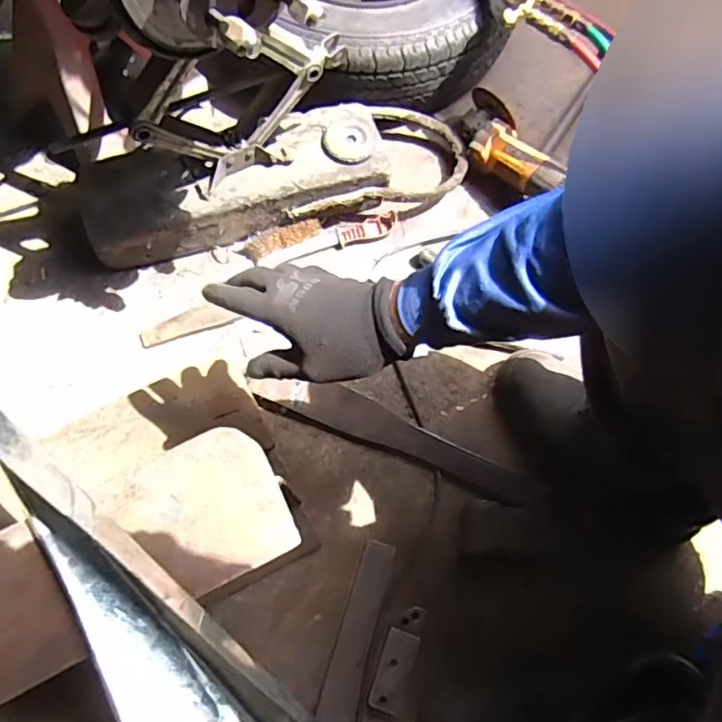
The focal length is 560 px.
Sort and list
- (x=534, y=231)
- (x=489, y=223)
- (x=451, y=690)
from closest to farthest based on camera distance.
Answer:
1. (x=534, y=231)
2. (x=489, y=223)
3. (x=451, y=690)

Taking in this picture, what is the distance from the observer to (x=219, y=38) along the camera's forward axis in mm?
473

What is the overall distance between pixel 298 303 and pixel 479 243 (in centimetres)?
15.4

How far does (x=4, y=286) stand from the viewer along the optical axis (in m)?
0.82

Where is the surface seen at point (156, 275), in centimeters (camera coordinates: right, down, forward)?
(-30.5, -12.7, 83.2)

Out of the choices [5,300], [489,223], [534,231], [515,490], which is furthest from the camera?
[5,300]

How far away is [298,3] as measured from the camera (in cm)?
49.0

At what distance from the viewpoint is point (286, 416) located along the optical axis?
0.76m

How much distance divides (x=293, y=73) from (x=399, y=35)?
22.7 centimetres

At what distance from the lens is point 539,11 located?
784mm

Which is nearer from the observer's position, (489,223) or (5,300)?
(489,223)

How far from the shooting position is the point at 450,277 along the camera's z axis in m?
0.40

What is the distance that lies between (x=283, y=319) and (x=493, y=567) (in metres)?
0.43

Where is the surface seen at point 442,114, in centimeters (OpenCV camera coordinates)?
(14.4, -43.7, 99.0)

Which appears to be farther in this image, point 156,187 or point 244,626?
point 156,187

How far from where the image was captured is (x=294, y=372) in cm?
47.2

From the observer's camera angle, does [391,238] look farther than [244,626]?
Yes

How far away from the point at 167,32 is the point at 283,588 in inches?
23.73

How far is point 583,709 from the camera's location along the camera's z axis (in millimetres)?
555

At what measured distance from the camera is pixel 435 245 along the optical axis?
2.797 ft

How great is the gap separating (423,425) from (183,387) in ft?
1.06

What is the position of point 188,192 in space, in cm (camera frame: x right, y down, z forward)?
(-23.3, -22.9, 75.6)

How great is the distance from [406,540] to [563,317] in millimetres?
438
